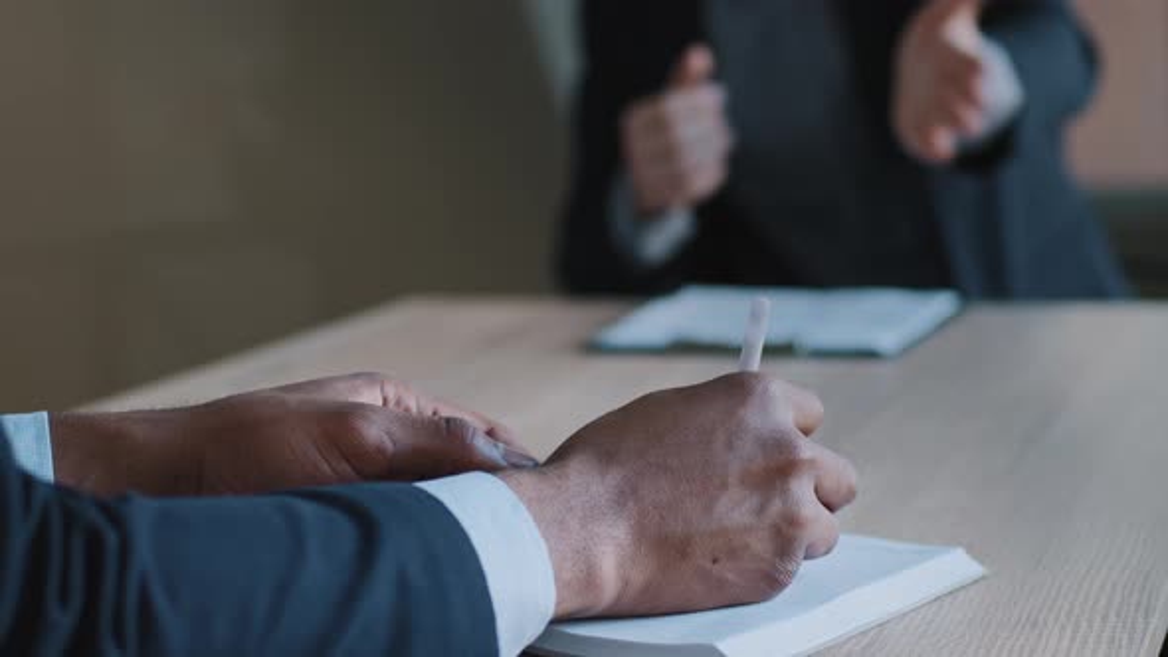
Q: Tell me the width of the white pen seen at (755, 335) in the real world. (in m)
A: 0.01m
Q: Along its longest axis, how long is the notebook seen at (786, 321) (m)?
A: 0.24m
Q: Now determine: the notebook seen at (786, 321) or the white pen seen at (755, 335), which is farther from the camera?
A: the notebook
